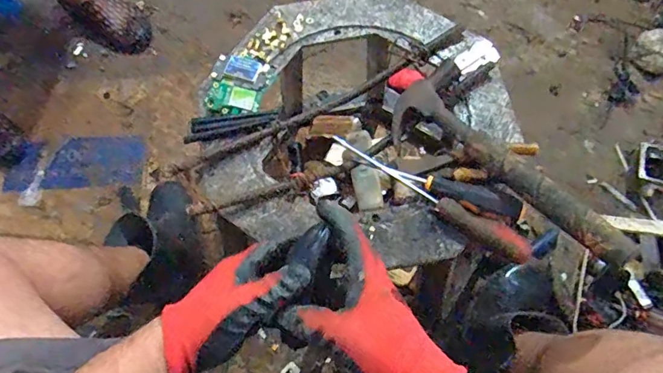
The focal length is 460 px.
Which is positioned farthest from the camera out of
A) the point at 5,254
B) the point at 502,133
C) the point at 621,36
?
the point at 621,36

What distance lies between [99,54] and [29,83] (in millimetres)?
204

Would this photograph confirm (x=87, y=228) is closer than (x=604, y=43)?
Yes

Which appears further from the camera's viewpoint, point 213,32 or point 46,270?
point 213,32

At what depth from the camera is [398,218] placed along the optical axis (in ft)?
1.764

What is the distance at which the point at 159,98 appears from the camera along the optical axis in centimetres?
100.8

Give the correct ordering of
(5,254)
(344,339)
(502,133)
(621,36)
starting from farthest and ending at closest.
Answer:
1. (621,36)
2. (502,133)
3. (5,254)
4. (344,339)

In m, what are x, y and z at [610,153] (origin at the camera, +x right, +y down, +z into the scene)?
(0.564, -0.068, 0.938)

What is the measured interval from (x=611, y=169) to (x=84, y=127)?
3.548 feet

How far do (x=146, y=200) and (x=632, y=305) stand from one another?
0.873m

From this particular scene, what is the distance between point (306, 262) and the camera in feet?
1.305

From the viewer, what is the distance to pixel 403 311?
37.2 centimetres

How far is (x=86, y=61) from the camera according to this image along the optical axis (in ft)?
3.419

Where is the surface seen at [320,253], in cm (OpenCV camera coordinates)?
(-1.0, 5.8, 40.1)

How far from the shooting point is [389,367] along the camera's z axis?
34.3cm

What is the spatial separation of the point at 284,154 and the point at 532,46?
72.2 cm

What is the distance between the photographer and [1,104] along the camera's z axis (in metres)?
1.090

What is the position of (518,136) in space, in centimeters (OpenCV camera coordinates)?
(22.9, -6.2, 56.5)

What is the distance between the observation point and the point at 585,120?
959 millimetres

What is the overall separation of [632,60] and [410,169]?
714mm

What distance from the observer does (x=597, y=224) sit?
0.443 meters

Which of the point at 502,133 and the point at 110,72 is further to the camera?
the point at 110,72

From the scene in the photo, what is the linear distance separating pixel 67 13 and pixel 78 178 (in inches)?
15.95
